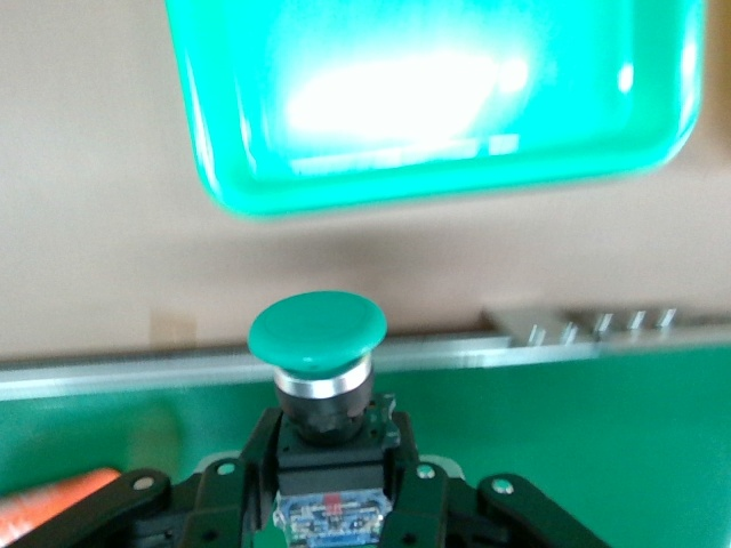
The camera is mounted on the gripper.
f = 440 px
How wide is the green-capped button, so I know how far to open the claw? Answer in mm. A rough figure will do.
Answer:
37 mm
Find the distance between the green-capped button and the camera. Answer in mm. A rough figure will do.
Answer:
120 mm
